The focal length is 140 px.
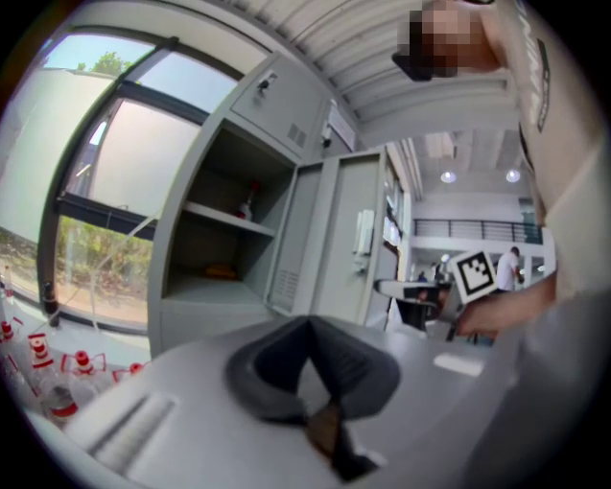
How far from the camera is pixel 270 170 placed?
45.9 cm

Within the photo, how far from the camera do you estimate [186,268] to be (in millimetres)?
474

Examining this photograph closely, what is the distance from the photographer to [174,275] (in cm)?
34.9

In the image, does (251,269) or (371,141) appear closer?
(251,269)

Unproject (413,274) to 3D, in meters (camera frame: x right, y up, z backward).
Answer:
(4.558, -1.276, -5.194)

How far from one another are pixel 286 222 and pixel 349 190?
18.7 cm

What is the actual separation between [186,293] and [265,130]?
455mm

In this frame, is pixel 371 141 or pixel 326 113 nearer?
pixel 326 113

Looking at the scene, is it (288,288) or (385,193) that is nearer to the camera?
(385,193)

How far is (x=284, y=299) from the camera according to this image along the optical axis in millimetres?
339

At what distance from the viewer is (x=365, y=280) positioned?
244mm

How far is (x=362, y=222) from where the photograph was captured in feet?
0.900

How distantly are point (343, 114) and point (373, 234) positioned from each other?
1.748 meters

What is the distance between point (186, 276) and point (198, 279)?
1.62 inches

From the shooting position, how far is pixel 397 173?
14.313 ft

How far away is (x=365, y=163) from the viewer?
0.973 ft

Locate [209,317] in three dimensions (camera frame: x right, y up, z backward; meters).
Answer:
(-0.209, -0.160, -0.262)

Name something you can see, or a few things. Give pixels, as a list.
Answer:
- window (114,192)
